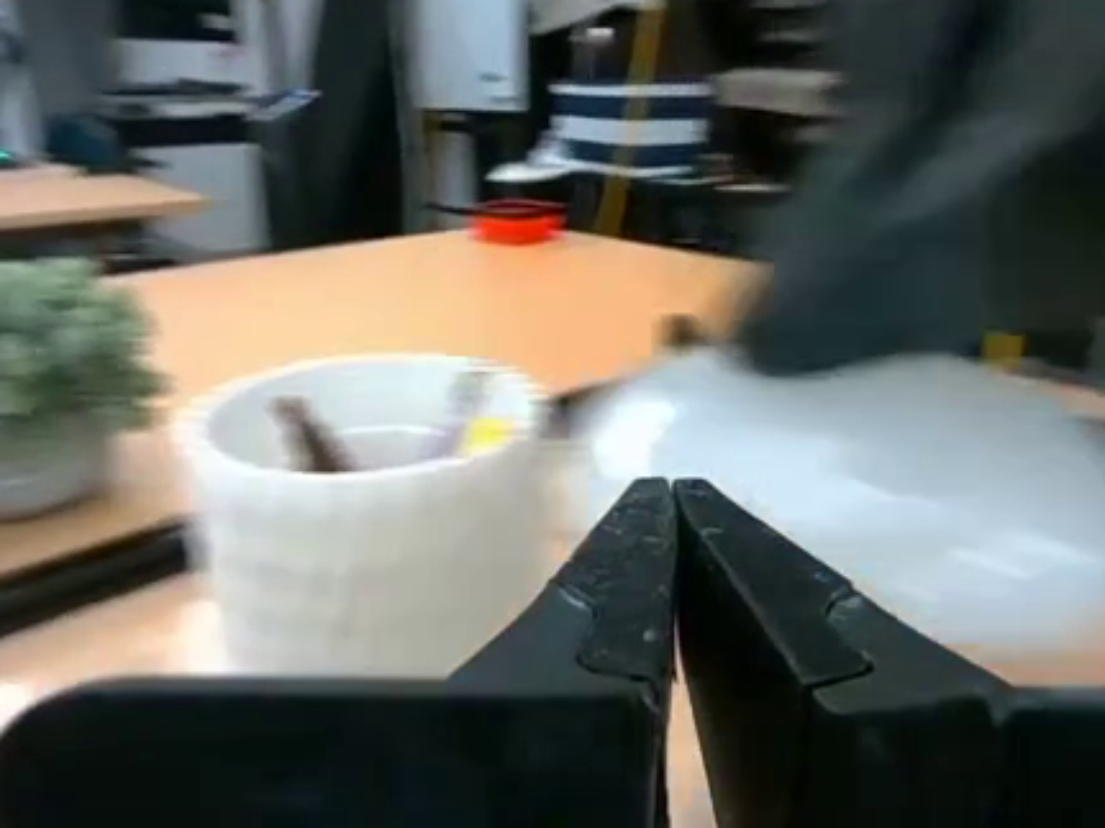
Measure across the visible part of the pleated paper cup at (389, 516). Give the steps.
True span ~ 11.2 cm
Endpoints: (192, 525), (543, 510)
Apparent span = sqrt((543 - 192)**2 + (525 - 510)**2) = 351 px
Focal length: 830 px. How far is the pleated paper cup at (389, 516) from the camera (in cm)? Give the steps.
Depth = focal length * true span / apparent span = 830 * 11.2 / 351 = 26.5 cm
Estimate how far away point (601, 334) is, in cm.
81.0
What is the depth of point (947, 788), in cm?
3.9
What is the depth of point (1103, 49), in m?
0.14
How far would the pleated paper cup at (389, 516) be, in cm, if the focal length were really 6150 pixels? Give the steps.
Depth = focal length * true span / apparent span = 6150 * 11.2 / 351 = 196.2 cm
